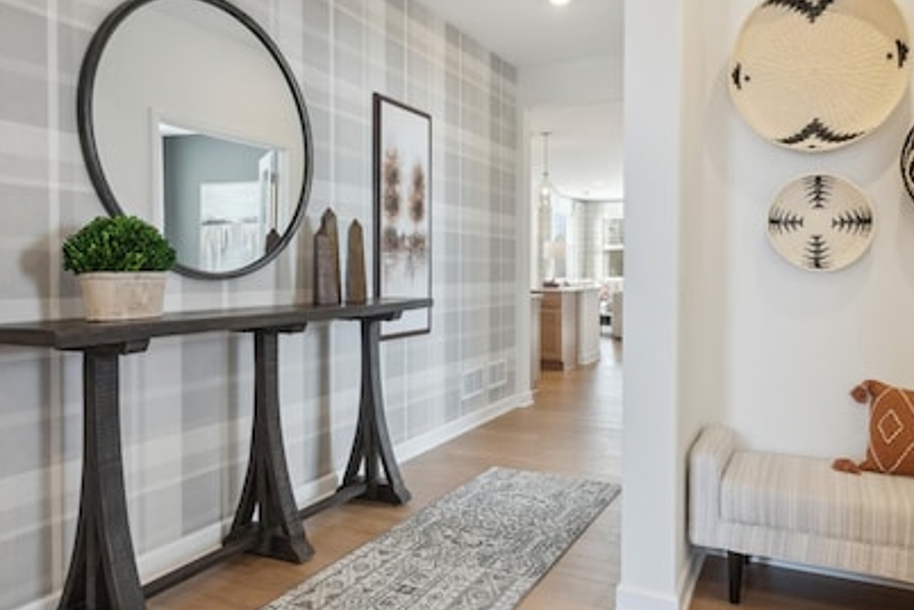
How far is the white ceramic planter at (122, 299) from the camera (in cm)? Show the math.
Edges: (81, 296), (165, 295)
Real span ≈ 24.6 cm
Span in pixels = √((165 − 81)² + (296 − 295)²) = 84 px
Focal length ≈ 680 px
Depth = focal length × real span / span in pixels = 680 × 24.6 / 84 = 199.1 cm
